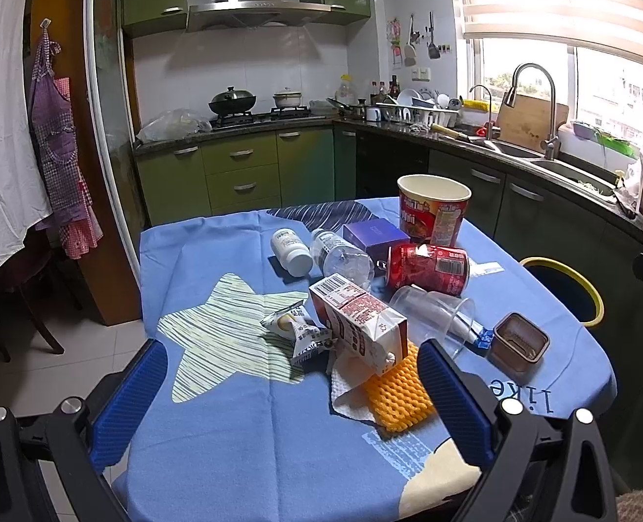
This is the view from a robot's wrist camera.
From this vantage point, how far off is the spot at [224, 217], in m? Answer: Roughly 0.603 m from the viewpoint.
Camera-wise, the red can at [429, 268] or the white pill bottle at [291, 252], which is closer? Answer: I'd say the red can.
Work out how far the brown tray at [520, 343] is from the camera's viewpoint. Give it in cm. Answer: 31.5 cm, roughly.
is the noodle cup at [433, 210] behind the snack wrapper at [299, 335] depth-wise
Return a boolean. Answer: True
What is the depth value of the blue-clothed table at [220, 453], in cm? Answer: Around 22.2 cm.
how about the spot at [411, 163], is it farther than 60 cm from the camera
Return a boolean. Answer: True
